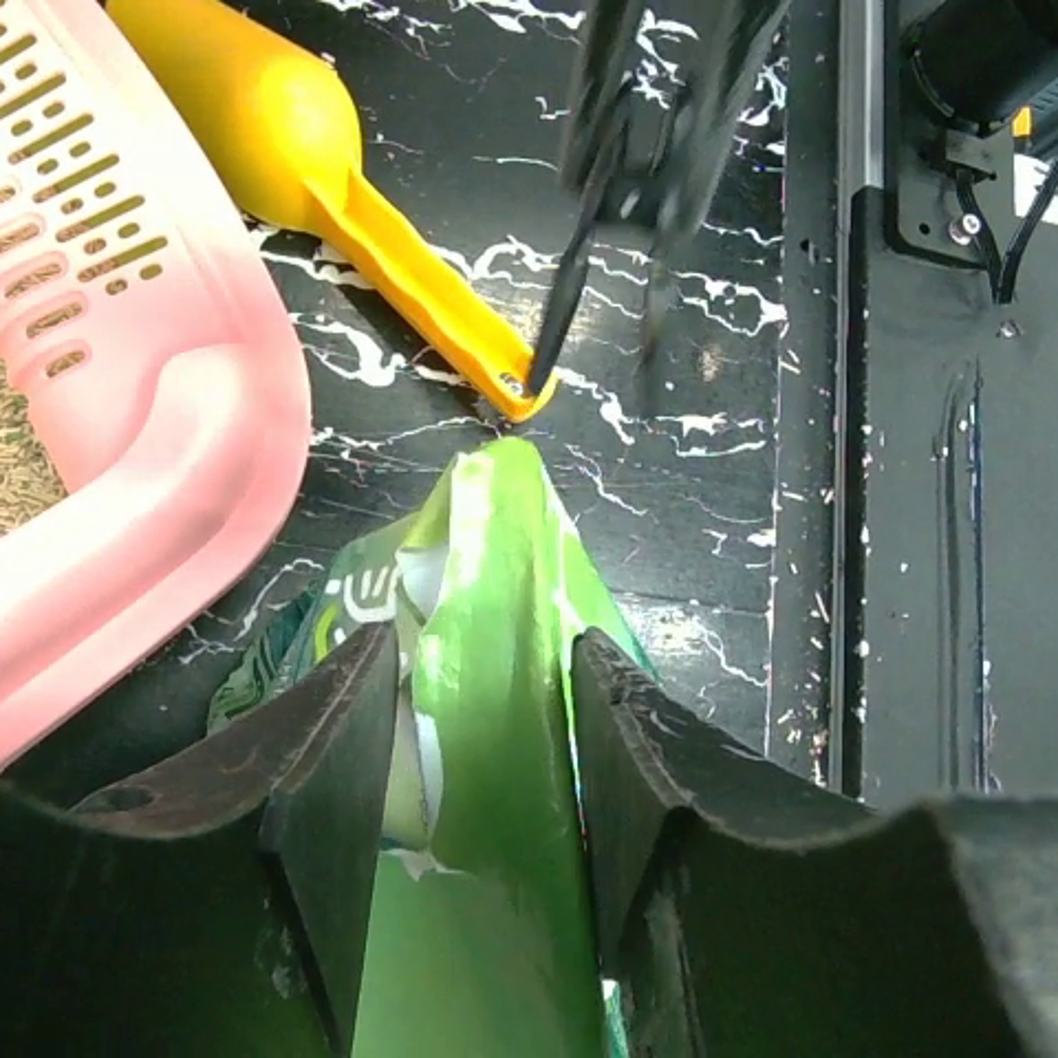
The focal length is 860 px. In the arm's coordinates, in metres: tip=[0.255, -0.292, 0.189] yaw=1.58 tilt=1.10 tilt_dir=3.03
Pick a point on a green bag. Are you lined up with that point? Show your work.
Green bag: pixel (490, 574)
Going straight down, the gripper lands at: (481, 648)
Offset right in the image ≈ -0.002 m
Offset up in the image ≈ 0.010 m
Image right, in the arm's axes = (cos(yaw), sin(yaw)) = (cos(1.58), sin(1.58)) = (-0.009, 1.000)
Image up, in the arm's axes = (-sin(yaw), cos(yaw)) = (-1.000, -0.009)
Move = offset right × image right + offset up × image up = -0.002 × (-0.009, 1.000) + 0.010 × (-1.000, -0.009) = (-0.010, -0.002) m
New position = tip + move = (0.255, -0.292) + (-0.010, -0.002) = (0.245, -0.294) m
Distance to move = √((-0.010)² + (-0.002)²) = 0.010 m
Lined up (within 0.02 m)? 0.010 < 0.02, so yes
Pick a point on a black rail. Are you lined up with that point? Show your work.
Black rail: pixel (909, 552)
Going straight down, the gripper lands at: (481, 648)
Offset right in the image ≈ 0.238 m
Offset up in the image ≈ 0.067 m
Image right, in the arm's axes = (cos(yaw), sin(yaw)) = (cos(1.58), sin(1.58)) = (-0.009, 1.000)
Image up, in the arm's axes = (-sin(yaw), cos(yaw)) = (-1.000, -0.009)
Move = offset right × image right + offset up × image up = 0.238 × (-0.009, 1.000) + 0.067 × (-1.000, -0.009) = (-0.069, 0.237) m
New position = tip + move = (0.255, -0.292) + (-0.069, 0.237) = (0.186, -0.055) m
Distance to move = √((-0.069)² + 0.237²) = 0.247 m
Lined up (within 0.02 m)? 0.247 ≥ 0.02, so no
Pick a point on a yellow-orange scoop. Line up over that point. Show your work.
Yellow-orange scoop: pixel (292, 133)
Going straight down, the gripper lands at: (481, 648)
Offset right in the image ≈ -0.041 m
Offset up in the image ≈ 0.192 m
Image right, in the arm's axes = (cos(yaw), sin(yaw)) = (cos(1.58), sin(1.58)) = (-0.009, 1.000)
Image up, in the arm's axes = (-sin(yaw), cos(yaw)) = (-1.000, -0.009)
Move = offset right × image right + offset up × image up = -0.041 × (-0.009, 1.000) + 0.192 × (-1.000, -0.009) = (-0.192, -0.043) m
New position = tip + move = (0.255, -0.292) + (-0.192, -0.043) = (0.063, -0.335) m
Distance to move = √((-0.192)² + (-0.043)²) = 0.197 m
Lined up before moving (within 0.02 m)? 0.197 ≥ 0.02, so no
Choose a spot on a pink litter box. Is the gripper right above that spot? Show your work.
Pink litter box: pixel (159, 441)
Going straight down, the gripper lands at: (481, 648)
Offset right in the image ≈ -0.066 m
Offset up in the image ≈ 0.054 m
Image right, in the arm's axes = (cos(yaw), sin(yaw)) = (cos(1.58), sin(1.58)) = (-0.009, 1.000)
Image up, in the arm's axes = (-sin(yaw), cos(yaw)) = (-1.000, -0.009)
Move = offset right × image right + offset up × image up = -0.066 × (-0.009, 1.000) + 0.054 × (-1.000, -0.009) = (-0.053, -0.066) m
New position = tip + move = (0.255, -0.292) + (-0.053, -0.066) = (0.202, -0.358) m
Distance to move = √((-0.053)² + (-0.066)²) = 0.085 m
Lined up (within 0.02 m)? 0.085 ≥ 0.02, so no
